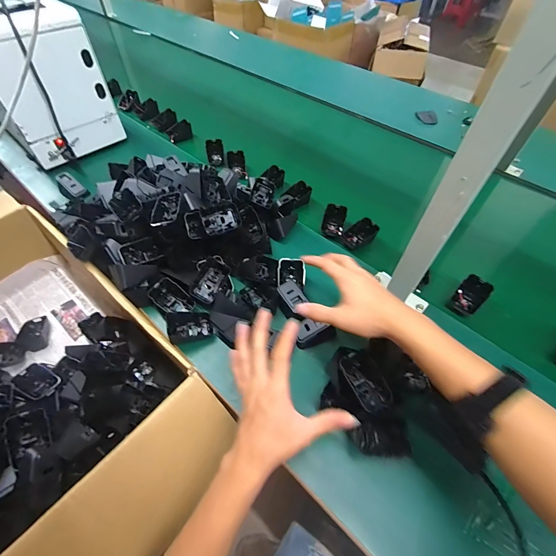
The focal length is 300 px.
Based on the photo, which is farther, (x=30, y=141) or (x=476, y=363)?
(x=30, y=141)

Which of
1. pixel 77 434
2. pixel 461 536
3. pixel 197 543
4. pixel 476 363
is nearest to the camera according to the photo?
pixel 476 363

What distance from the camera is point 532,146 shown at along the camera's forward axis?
2.932ft

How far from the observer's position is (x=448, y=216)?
14.50 inches

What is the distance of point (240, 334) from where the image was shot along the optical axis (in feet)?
1.322

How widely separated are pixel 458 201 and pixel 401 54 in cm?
206.6

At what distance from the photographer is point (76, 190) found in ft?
2.311

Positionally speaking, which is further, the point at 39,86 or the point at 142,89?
the point at 142,89

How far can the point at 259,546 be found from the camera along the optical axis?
2.844ft

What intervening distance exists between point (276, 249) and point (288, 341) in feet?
0.926

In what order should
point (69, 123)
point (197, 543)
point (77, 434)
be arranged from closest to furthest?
point (197, 543)
point (77, 434)
point (69, 123)

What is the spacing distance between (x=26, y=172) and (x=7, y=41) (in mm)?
286

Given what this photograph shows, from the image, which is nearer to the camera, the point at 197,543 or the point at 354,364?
the point at 197,543

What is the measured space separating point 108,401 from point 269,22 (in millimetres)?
2663

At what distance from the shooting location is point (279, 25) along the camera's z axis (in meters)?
1.896

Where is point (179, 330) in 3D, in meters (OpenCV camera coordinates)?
(-0.158, 0.085, 0.489)

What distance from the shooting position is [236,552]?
88.5cm

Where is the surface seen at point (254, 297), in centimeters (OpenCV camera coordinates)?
(-4.3, 3.4, 53.9)

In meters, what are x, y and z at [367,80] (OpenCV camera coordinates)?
(0.394, -0.873, 1.339)

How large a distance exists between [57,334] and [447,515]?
28.00 inches

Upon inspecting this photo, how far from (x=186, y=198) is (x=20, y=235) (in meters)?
0.378

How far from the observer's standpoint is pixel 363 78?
1346 mm

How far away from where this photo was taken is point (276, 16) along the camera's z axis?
1856mm
